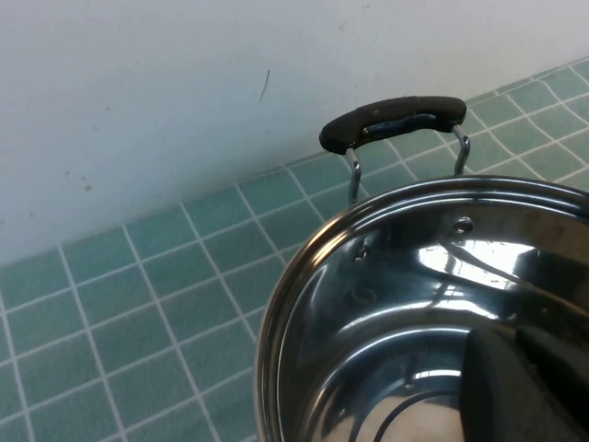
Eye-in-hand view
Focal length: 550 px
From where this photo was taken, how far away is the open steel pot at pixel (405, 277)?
~33.3 cm

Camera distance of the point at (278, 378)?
~24.4 cm

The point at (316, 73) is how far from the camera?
~46.4 cm

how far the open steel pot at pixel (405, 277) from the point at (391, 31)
~24.1 cm

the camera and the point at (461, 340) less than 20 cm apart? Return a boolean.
false

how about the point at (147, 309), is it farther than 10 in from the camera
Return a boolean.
true

